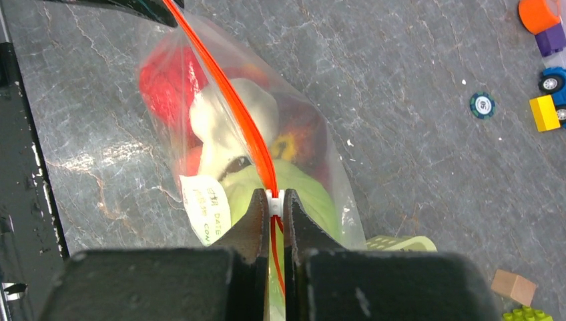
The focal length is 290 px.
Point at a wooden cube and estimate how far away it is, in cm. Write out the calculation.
Location: (512, 285)
Endpoints: (509, 298), (518, 275)
Size in the image = sqrt((518 - 509)**2 + (298 - 275)**2) = 25 px
Physical size ~ 3.1 cm
Depth = focal length * physical size / size in the image = 290 * 3.1 / 25 = 36.0 cm
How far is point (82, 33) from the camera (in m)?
0.339
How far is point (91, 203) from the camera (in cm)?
32.0
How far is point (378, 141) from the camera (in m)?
0.385
